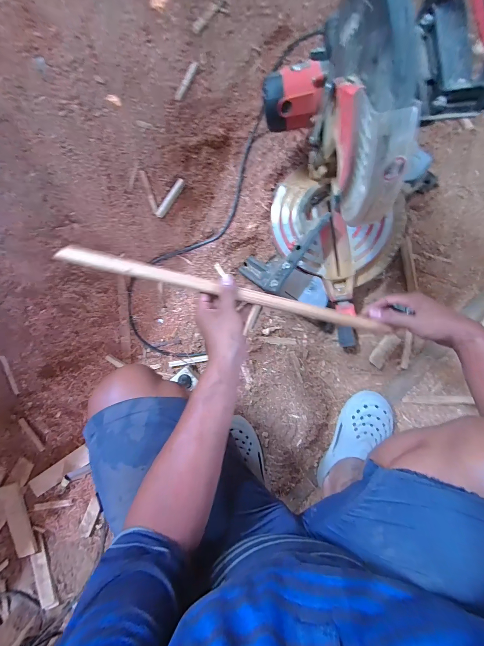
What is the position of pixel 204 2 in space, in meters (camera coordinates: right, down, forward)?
(-0.093, -0.793, 0.671)

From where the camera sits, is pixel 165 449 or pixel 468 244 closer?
pixel 165 449

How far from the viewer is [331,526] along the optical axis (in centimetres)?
40.1

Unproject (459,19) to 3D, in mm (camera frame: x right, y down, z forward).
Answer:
(256, -357, 319)

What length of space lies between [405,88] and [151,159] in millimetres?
619

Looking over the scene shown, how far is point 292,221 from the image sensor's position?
635 millimetres

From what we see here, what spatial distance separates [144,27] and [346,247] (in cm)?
76.6

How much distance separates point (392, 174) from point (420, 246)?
441 mm

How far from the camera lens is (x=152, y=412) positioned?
41.2 cm

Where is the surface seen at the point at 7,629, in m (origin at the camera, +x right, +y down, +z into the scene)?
(-0.608, 0.795, 0.703)

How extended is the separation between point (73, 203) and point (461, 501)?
959 mm

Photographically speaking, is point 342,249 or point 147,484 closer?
point 147,484

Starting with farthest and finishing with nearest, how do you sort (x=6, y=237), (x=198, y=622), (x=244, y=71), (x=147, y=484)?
(x=6, y=237), (x=244, y=71), (x=147, y=484), (x=198, y=622)

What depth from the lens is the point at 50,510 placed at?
0.79 meters

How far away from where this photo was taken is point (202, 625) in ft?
0.72

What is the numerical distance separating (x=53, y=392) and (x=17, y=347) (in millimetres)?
184

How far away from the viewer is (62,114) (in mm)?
707

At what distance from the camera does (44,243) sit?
0.75 m

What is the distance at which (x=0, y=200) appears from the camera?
2.490 ft

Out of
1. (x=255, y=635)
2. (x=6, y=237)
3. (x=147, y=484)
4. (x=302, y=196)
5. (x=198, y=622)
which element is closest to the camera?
(x=255, y=635)

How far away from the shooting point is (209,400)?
0.38m

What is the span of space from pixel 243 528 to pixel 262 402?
0.35 m

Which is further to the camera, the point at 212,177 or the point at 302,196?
the point at 212,177
